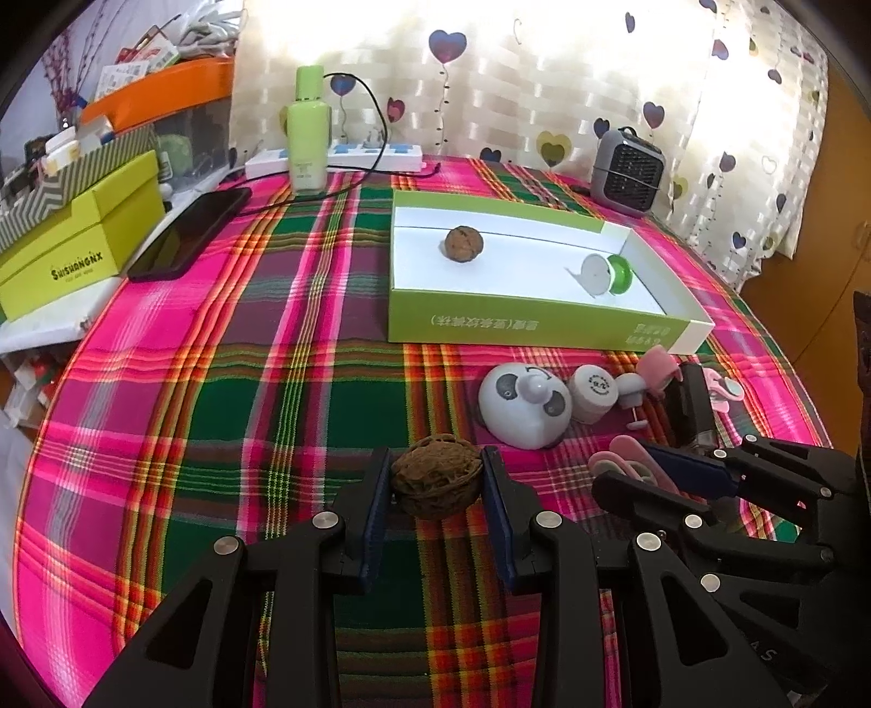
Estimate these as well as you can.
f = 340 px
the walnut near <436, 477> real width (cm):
3.0
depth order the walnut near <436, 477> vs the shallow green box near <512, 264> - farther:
shallow green box
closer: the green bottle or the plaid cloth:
plaid cloth
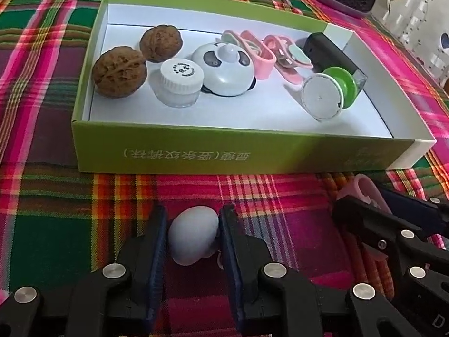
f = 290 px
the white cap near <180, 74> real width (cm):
2.5
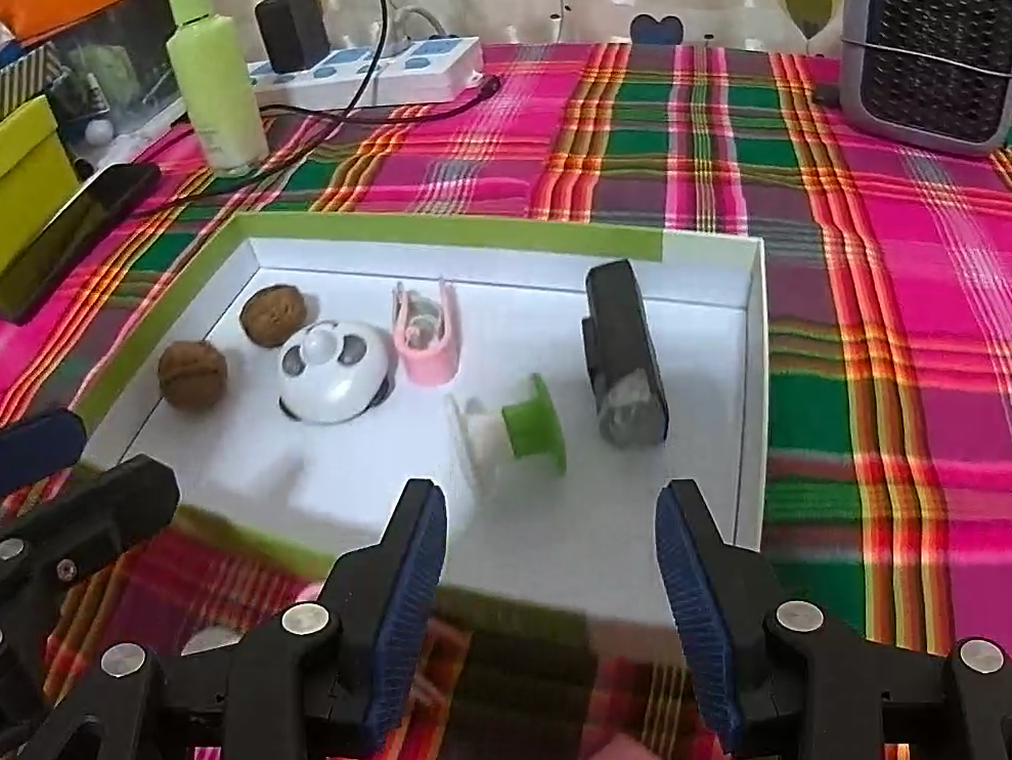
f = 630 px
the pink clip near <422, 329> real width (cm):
2.5
